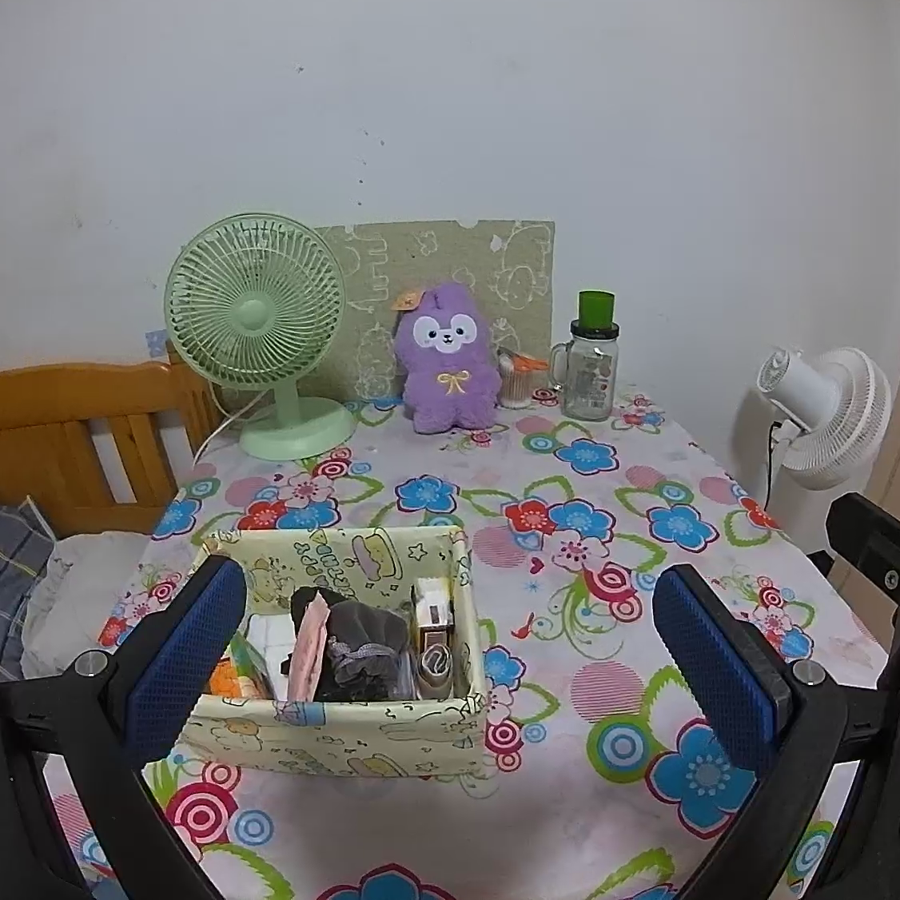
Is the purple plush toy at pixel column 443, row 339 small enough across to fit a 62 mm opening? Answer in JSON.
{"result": false}
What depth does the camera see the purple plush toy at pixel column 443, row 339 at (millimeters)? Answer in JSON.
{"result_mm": 693}
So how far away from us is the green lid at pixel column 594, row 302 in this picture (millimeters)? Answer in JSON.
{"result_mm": 658}
